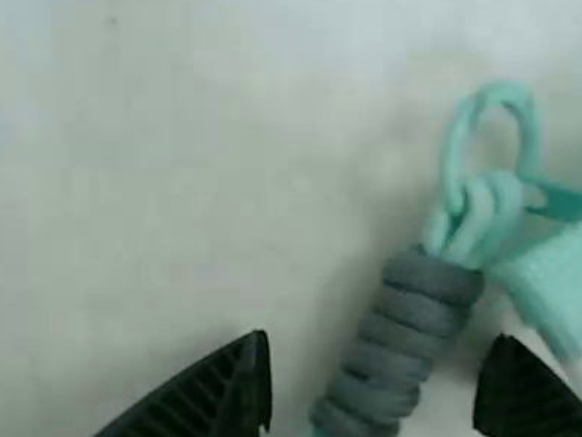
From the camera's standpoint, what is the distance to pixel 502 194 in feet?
0.446

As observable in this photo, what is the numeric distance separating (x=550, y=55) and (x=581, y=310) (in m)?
0.057

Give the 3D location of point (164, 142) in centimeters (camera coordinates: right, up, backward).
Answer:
(-2.9, 1.8, -15.7)

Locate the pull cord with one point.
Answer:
(404, 331)

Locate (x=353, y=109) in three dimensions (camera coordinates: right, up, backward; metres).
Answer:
(0.014, 0.024, -0.153)

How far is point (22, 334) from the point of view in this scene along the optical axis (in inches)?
6.28

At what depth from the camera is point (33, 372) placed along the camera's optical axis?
159 mm

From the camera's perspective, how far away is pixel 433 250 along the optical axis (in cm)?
13.8

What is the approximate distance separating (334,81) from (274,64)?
0.014 m

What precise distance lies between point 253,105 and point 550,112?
0.066 meters

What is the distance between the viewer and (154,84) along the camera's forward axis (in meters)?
0.157

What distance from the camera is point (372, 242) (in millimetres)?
152

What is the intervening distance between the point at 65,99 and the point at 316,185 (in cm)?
6.3

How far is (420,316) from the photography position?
132mm

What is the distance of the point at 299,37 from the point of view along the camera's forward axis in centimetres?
15.4
